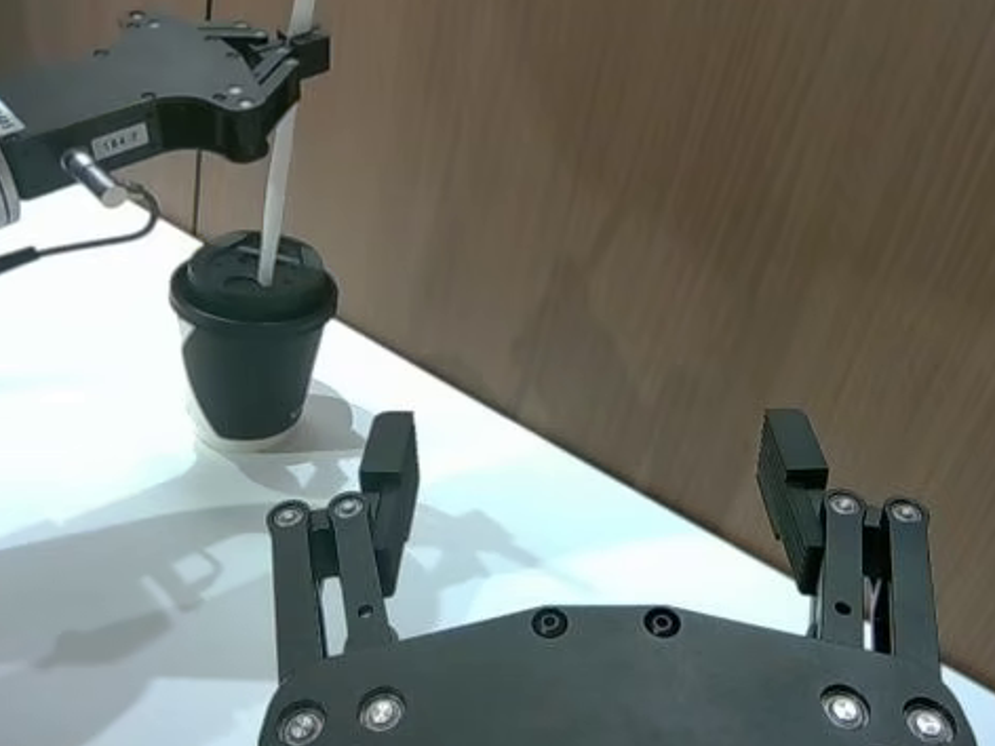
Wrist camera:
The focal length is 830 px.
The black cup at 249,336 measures 7 cm across.
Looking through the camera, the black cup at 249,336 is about 42 cm away.
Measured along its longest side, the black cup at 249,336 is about 12 cm.
